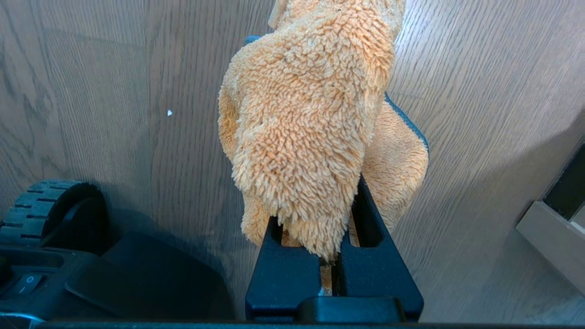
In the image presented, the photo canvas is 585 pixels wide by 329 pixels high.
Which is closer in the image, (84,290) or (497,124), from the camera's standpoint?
(84,290)

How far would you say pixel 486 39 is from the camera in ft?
1.189

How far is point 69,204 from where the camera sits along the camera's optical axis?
1.332 ft

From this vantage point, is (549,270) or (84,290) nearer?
(84,290)

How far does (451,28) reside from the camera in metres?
0.361

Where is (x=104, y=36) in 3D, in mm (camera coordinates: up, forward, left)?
(165, 381, 241)

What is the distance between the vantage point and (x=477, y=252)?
0.518 m

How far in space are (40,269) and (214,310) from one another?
0.241 m

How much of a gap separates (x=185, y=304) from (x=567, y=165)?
0.601 metres

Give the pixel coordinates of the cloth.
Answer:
(306, 114)

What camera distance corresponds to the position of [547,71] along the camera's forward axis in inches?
14.74

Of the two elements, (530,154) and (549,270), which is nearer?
(530,154)

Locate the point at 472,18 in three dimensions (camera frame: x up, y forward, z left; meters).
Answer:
(0.178, 0.354, -0.225)

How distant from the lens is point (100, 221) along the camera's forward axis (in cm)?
48.1

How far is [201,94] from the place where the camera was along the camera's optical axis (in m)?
0.412

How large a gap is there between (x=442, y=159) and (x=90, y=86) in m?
0.521

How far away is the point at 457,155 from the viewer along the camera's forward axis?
433 mm

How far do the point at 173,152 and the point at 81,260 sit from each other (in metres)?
0.192
